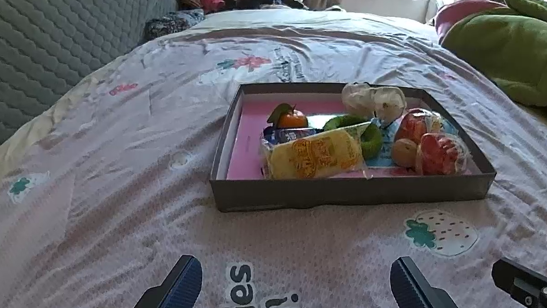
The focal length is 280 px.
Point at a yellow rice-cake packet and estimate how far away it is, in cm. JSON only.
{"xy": [326, 154], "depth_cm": 24.0}
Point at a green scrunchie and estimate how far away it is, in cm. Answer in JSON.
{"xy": [372, 139], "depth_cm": 31.4}
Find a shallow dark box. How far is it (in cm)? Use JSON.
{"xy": [233, 195], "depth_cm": 24.6}
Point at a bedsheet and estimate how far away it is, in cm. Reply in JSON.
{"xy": [83, 216], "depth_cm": 22.3}
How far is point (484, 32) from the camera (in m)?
0.582
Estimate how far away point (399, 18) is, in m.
1.354
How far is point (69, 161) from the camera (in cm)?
29.0
